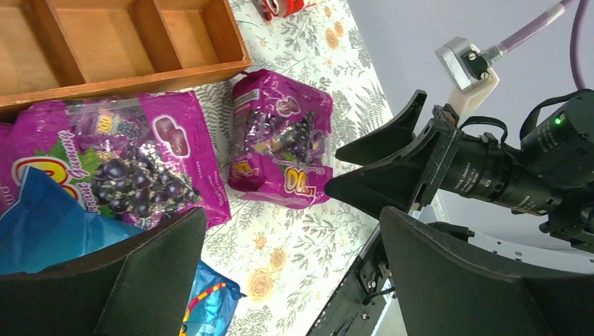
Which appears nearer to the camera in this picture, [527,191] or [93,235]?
[93,235]

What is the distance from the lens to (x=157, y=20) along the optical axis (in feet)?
0.933

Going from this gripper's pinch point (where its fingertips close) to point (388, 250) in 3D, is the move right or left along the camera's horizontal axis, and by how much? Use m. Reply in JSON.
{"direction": "right", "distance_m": 0.044}

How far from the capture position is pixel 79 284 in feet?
0.206

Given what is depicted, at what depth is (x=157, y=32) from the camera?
0.950ft

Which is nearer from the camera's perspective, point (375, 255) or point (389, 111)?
point (375, 255)

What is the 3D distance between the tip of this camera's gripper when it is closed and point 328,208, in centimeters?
34.1

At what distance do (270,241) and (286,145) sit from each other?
131mm

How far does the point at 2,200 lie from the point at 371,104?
576 mm

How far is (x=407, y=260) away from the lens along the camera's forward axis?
11.4 cm

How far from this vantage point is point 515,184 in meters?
0.265

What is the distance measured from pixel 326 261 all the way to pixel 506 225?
0.546m

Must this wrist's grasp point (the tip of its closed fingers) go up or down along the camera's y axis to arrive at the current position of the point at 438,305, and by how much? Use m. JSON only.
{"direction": "down", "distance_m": 0.021}

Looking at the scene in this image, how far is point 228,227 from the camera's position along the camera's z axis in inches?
13.90

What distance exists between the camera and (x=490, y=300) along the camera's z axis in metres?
0.065

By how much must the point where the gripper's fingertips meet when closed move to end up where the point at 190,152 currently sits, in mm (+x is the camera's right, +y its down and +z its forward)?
(-91, -35, 108)

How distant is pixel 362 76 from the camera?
61.6 centimetres

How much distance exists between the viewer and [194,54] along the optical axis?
0.348 metres

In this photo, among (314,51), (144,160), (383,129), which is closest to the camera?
(144,160)

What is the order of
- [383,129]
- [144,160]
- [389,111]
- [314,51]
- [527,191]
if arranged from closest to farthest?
[144,160] < [527,191] < [383,129] < [314,51] < [389,111]

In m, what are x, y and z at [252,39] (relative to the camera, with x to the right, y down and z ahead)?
(-0.064, -0.185, 0.421)

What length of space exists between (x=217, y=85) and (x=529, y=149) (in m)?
0.329

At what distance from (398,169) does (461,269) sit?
7.46 inches

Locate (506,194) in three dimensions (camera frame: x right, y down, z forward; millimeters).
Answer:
(189, 21, 272)

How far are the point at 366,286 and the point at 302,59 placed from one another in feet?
1.298

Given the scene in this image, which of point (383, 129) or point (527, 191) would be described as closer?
point (527, 191)

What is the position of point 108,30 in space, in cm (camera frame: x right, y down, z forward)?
(-18.2, -13.5, 28.6)
